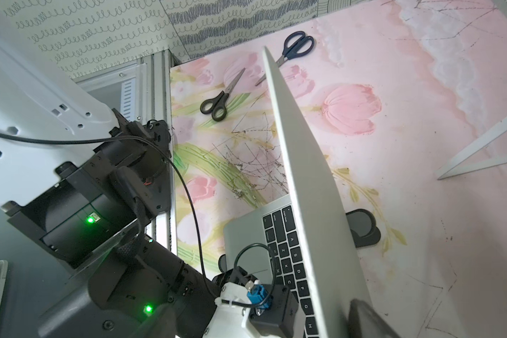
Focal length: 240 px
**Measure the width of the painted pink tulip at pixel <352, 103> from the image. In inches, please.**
4.3 inches

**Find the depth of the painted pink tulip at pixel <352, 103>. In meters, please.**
0.471 meters

